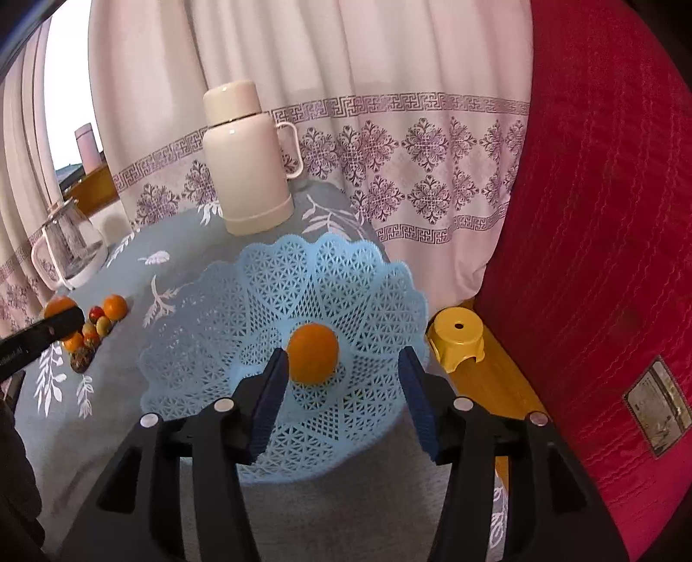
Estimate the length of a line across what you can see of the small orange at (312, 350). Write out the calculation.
Real size ≈ 4.4 cm
Edge pixels: (309, 323), (317, 385)
Apparent size = √((317 - 309)² + (385 - 323)²) = 63 px
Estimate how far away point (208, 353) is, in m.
0.210
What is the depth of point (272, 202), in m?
0.392
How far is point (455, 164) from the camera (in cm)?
69.8
